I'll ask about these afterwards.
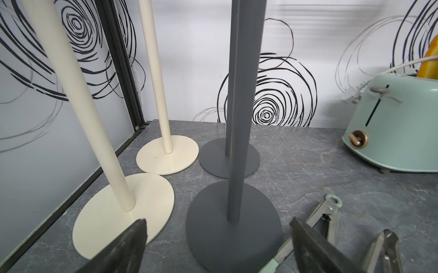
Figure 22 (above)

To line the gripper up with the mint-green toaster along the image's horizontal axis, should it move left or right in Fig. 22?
right
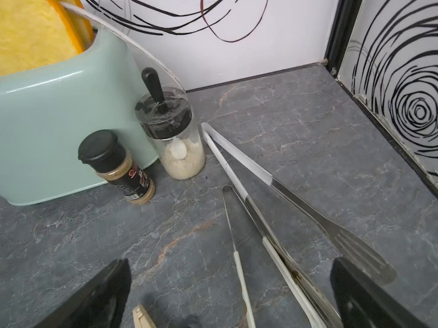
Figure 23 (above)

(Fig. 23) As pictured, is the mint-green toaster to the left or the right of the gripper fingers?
left
